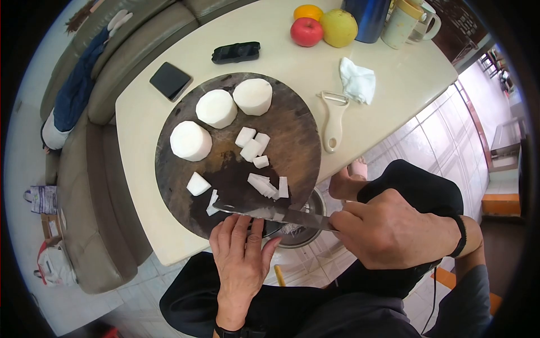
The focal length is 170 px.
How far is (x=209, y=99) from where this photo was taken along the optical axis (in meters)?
0.24

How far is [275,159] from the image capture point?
0.27m

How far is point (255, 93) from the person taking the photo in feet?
0.77

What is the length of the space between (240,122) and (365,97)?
0.796 ft

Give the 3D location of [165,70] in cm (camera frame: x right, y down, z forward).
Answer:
(-29.4, -30.6, 35.6)

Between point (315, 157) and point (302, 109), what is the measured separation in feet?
0.27

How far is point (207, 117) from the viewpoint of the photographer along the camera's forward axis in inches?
9.68

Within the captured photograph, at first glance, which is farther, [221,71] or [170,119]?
[221,71]

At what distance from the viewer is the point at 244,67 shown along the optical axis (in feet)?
1.09

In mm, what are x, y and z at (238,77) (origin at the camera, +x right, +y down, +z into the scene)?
(-57, -191, 284)

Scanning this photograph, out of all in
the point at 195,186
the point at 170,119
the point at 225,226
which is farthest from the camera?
the point at 170,119

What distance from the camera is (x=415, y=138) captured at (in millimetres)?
677

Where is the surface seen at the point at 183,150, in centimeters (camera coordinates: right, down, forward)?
(-13.4, -4.4, 24.6)

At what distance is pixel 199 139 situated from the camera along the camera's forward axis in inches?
9.75

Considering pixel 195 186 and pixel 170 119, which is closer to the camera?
pixel 195 186

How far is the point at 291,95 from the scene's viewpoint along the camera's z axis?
268 mm

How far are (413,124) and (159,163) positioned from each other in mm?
1143

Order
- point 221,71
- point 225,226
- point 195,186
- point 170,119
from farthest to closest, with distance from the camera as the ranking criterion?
point 221,71, point 170,119, point 195,186, point 225,226

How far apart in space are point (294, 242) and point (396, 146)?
70.7 centimetres

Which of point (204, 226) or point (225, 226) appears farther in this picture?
point (204, 226)

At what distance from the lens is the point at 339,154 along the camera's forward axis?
0.29 meters

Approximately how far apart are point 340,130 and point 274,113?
0.12 metres

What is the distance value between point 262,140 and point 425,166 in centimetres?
96.4
